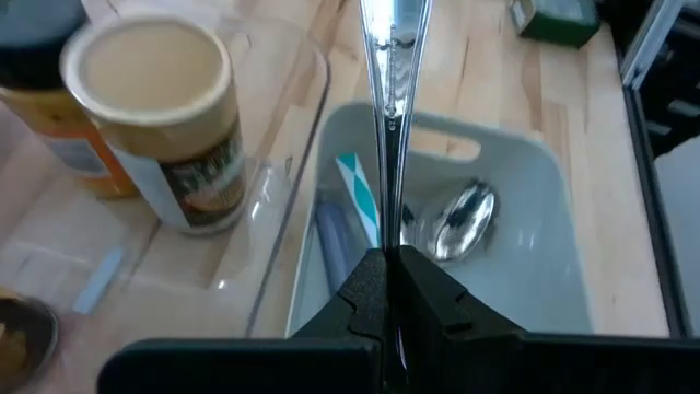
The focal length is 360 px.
Quick one: depth of pixel (x=459, y=79)?
1: 13.0in
2: 19.0in
-> 1
Please tell me the depth of the metal spoon at (x=392, y=66) as seen from the camera.
1: 3.8in
2: 1.7in
-> 1
What's the z-distance of pixel (x=339, y=107) from the camera?
1: 12.8in
2: 4.1in
3: 7.2in
-> 3
How far does the camera sit from pixel (x=482, y=89)?
1: 26.6in
2: 13.0in
-> 2
